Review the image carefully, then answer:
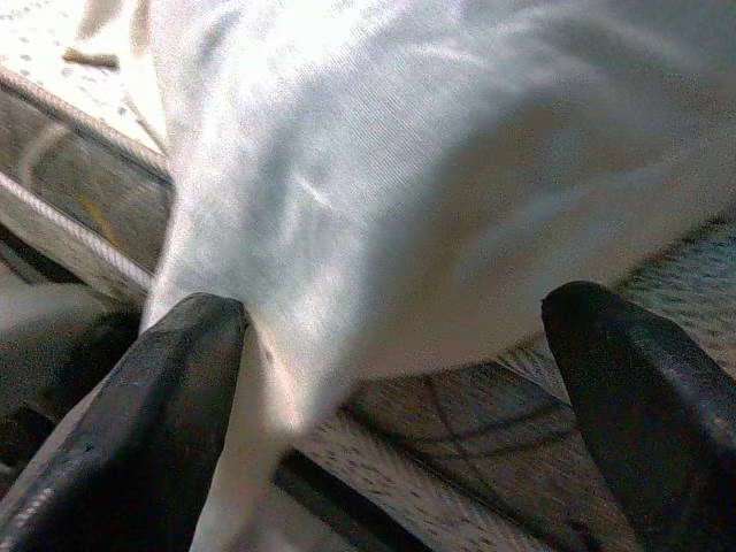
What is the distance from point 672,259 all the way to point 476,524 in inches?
5.12

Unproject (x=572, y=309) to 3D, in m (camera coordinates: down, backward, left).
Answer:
(0.007, -0.088, -0.038)

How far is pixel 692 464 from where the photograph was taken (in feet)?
0.199

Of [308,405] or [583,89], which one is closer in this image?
[583,89]

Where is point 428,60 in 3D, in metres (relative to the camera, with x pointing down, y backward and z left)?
(-0.033, -0.074, -0.009)

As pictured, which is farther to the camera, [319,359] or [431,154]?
[319,359]

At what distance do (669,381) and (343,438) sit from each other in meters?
0.182

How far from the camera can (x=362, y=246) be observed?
7.8 centimetres

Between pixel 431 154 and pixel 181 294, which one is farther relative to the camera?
pixel 181 294

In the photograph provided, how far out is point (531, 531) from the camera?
0.560 feet

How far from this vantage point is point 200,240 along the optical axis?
0.330 feet

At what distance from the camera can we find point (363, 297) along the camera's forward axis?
0.083 m

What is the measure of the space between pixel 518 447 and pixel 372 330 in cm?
9.5

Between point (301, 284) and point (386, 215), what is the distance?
0.085 feet

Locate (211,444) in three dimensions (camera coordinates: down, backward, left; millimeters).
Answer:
(30, -80, 27)

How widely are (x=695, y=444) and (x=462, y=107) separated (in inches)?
2.18

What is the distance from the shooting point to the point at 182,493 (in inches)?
2.70

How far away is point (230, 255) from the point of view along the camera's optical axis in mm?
97

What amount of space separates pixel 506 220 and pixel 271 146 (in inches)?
1.80

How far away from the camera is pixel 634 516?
0.235ft

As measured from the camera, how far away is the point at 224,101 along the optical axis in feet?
0.313
